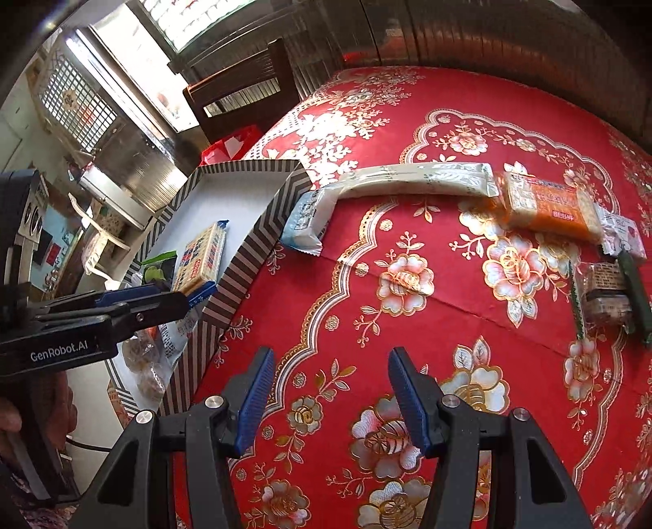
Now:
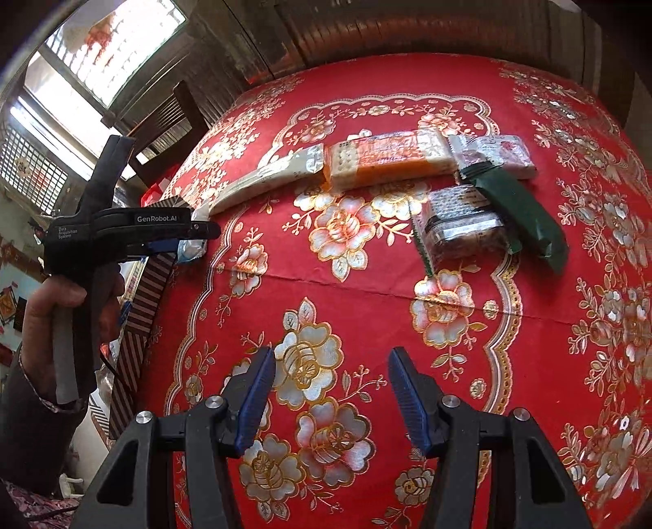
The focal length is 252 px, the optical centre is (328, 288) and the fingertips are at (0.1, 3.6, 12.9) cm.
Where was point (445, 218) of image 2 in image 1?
[603, 293]
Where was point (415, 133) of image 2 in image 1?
[575, 194]
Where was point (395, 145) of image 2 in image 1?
[561, 200]
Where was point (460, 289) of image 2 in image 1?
[594, 354]
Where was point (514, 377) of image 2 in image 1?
[607, 430]
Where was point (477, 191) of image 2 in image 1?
[621, 275]
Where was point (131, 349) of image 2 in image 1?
[201, 344]
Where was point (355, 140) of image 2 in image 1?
[524, 177]
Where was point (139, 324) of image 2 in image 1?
[219, 313]
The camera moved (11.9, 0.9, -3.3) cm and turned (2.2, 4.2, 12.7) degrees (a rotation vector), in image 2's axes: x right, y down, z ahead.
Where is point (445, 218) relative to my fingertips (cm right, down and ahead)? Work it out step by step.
In image 1: (603, 293)
Lens distortion: too large to triangulate
Depth ≈ 14.9 cm
Right of the camera ≈ 7.8 cm
Down from the camera ≈ -4.7 cm
From the fingertips = (right, down, depth) - fingertips = (7.8, -4.7, 14.9) - (0.1, 3.6, 12.9) = (7.7, -8.3, 2.0) cm
Is that point where the fingertips would close? no
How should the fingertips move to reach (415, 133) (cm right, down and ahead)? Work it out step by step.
In image 1: (575, 194)
Lens distortion: too large to triangulate
Depth ≈ 18.8 cm
Right of the camera ≈ 8.0 cm
Down from the camera ≈ -14.2 cm
From the fingertips = (right, down, depth) - fingertips = (8.0, -14.2, 18.8) - (0.1, 3.6, 12.9) = (7.9, -17.8, 5.9) cm
Is that point where the fingertips would close? no
